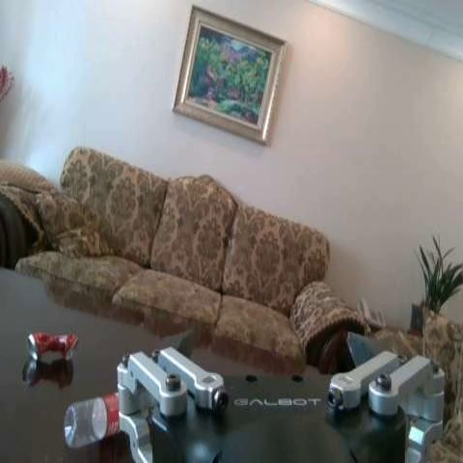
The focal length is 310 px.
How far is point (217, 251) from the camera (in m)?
2.320
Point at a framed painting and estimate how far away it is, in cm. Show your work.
Location: (231, 65)
Edge pixels: (182, 66), (277, 84)
Size in the image = √((277 − 182)² + (84 − 66)²) = 97 px
Real size ≈ 78.7 cm
Depth = focal length × real size / size in the image = 310 × 78.7 / 97 = 251.5 cm
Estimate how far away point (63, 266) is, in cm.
171.1
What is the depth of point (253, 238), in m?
2.323
